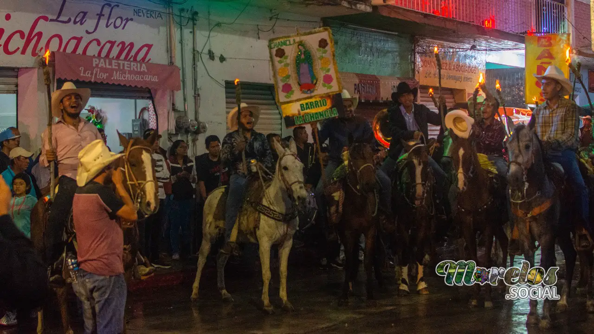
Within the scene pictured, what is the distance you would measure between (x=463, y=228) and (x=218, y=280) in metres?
3.69

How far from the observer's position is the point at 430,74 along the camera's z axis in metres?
24.4

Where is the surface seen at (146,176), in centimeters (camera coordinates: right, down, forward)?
(-146, 9, 713)

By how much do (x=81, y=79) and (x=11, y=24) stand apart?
1518 millimetres

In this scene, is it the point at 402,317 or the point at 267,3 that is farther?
the point at 267,3

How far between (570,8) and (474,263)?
24.8m

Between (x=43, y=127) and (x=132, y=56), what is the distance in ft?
8.63

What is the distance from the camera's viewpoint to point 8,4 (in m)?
12.9

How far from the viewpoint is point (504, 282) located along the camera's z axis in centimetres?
1088

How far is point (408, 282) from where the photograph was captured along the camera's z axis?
10.9 m

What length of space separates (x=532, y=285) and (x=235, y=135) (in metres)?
4.58

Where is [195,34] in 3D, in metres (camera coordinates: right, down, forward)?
(-2.30, -2.99, 16.50)

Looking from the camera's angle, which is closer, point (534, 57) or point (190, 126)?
point (190, 126)

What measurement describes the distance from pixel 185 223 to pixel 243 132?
3.92 meters

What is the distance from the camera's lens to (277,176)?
9.88 m

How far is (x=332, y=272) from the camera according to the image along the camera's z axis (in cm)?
1359

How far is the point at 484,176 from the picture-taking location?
9984 millimetres

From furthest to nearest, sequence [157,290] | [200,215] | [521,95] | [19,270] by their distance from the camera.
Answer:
[521,95]
[200,215]
[157,290]
[19,270]

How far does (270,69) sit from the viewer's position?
18266mm

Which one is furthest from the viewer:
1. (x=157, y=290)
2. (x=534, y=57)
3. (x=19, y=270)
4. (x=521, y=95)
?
(x=521, y=95)

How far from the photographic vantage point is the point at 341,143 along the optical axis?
1173cm

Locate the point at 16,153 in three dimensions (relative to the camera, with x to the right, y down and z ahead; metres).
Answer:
(-4.21, -0.20, 10.98)

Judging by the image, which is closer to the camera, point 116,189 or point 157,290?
point 116,189
